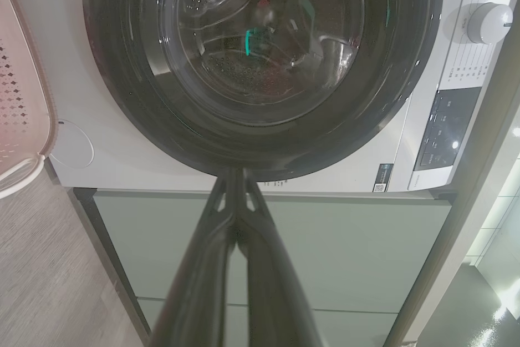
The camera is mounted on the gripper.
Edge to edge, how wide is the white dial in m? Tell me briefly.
The real width of the white dial is roughly 0.059m.

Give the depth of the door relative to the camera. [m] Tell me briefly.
Along the camera's viewing axis, the door is 0.408m out.

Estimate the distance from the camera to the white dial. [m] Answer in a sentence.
Looking through the camera, the white dial is about 0.376m away.

